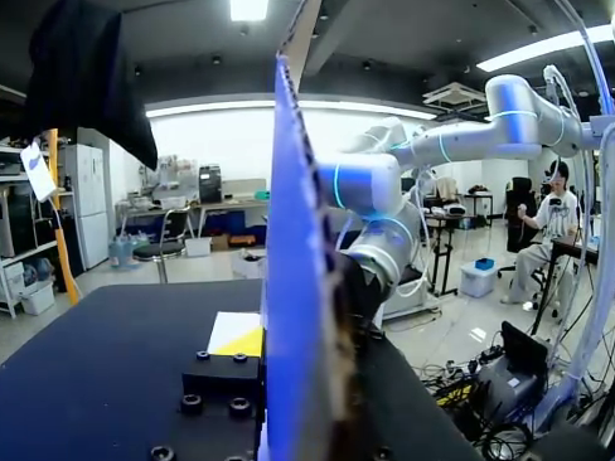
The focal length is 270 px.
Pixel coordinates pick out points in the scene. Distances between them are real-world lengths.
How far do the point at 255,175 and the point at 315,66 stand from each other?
225.6 centimetres

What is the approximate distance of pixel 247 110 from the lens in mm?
4559

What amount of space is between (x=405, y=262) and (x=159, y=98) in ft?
16.297

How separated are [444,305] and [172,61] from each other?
5.150 metres

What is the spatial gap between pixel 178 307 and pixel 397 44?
180.79 inches

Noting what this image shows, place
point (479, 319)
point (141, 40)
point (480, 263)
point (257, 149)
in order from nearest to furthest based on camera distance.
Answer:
point (479, 319) → point (480, 263) → point (141, 40) → point (257, 149)

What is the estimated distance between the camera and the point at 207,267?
326.0 centimetres

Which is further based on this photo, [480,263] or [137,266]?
[137,266]

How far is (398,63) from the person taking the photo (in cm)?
407.0

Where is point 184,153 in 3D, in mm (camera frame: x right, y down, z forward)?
(-2228, -1451, 4385)

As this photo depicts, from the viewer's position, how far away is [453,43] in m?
2.898

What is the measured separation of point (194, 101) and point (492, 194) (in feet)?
21.996

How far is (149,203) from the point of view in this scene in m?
3.995

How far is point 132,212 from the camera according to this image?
3.812m

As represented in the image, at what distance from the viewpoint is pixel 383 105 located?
483.7cm

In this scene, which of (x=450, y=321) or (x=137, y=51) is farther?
(x=137, y=51)

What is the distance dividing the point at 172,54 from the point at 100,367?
4676 millimetres

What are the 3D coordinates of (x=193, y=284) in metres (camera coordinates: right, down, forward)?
(-0.299, 0.143, 0.648)

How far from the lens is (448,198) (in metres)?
4.351

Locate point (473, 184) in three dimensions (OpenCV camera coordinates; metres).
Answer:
(3.968, -1.073, 5.375)

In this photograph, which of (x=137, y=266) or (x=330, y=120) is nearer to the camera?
(x=137, y=266)

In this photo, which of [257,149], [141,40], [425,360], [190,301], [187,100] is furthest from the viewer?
[257,149]

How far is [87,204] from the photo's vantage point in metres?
2.982
